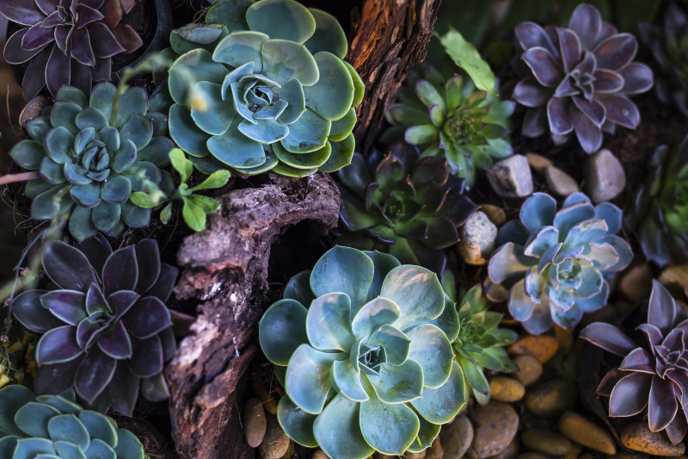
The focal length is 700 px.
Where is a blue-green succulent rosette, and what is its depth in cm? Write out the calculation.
Pixel: (558, 260)
Endpoints: (510, 312), (611, 205)
Size in pixels = sqrt((611 - 510)^2 + (312 - 205)^2) = 147 px
Physical size: about 9.4 cm
Distance from the camera = focal length * physical size / size in pixels = 700 * 9.4 / 147 = 44.8 cm
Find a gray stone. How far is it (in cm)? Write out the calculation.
Pixel: (604, 176)
Endpoints: (603, 201), (604, 149)
Size in pixels = sqrt((604 - 603)^2 + (201 - 149)^2) = 52 px
Physical size: about 3.7 cm
Distance from the camera = focal length * physical size / size in pixels = 700 * 3.7 / 52 = 49.8 cm
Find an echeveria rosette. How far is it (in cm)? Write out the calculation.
Pixel: (364, 355)
Endpoints: (331, 250), (395, 453)
Size in pixels = sqrt((395 - 331)^2 + (453 - 250)^2) = 213 px
Physical size: about 11.2 cm
Distance from the camera = focal length * physical size / size in pixels = 700 * 11.2 / 213 = 36.8 cm
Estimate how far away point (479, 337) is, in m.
0.433
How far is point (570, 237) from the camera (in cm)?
43.6
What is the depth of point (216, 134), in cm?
36.4
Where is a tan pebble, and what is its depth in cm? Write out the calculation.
Pixel: (586, 433)
Endpoints: (560, 418), (616, 450)
Size in pixels = sqrt((616 - 560)^2 + (450 - 418)^2) = 64 px
Physical size: about 4.1 cm
Distance from the camera = focal length * physical size / size in pixels = 700 * 4.1 / 64 = 44.8 cm
